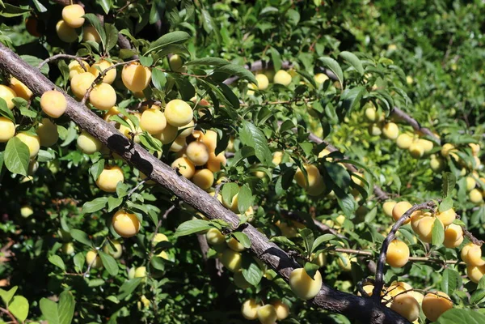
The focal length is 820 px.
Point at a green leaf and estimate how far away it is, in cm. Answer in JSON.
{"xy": [255, 142], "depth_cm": 85.3}
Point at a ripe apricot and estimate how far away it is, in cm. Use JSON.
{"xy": [436, 305], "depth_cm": 82.2}
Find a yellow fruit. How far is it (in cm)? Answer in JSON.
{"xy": [305, 283], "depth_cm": 77.0}
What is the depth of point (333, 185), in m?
0.94
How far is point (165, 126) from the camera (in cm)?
82.1
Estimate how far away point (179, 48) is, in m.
0.79
